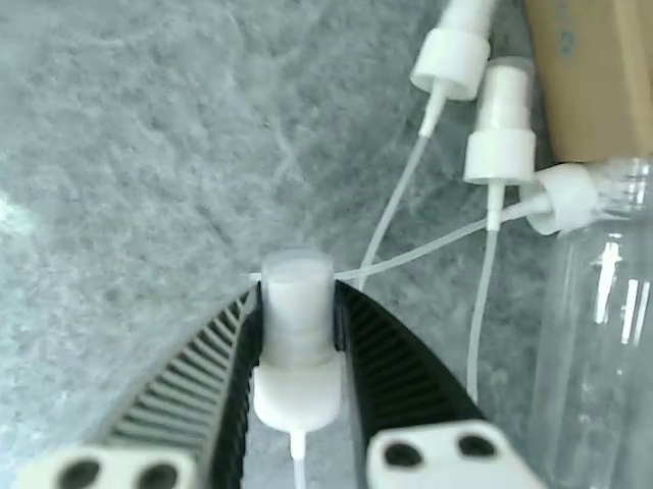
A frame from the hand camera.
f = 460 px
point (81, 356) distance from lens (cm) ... 18.2
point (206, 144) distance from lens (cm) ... 17.5
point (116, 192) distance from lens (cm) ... 17.7
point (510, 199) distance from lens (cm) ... 17.7
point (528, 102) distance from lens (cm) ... 16.2
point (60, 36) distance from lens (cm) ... 17.2
